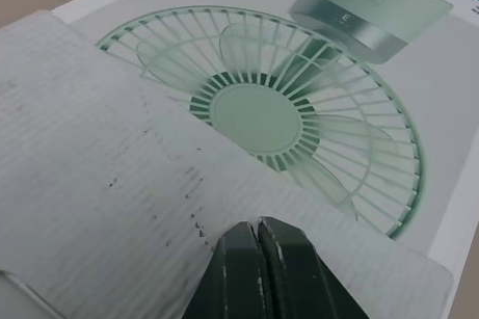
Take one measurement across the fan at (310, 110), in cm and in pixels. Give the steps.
Real span: about 10.8 cm
Opposite edges: (165, 10), (418, 185)
Apparent span = sqrt((418 - 165)^2 + (185 - 10)^2) = 308 px
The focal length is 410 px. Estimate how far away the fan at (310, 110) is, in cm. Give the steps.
Distance from the camera = focal length * real span / apparent span = 410 * 10.8 / 308 = 14.4 cm
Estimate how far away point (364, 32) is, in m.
0.17
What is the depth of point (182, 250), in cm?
9.8
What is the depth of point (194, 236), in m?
0.10
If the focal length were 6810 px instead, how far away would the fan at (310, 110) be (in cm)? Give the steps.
Distance from the camera = focal length * real span / apparent span = 6810 * 10.8 / 308 = 238.8 cm
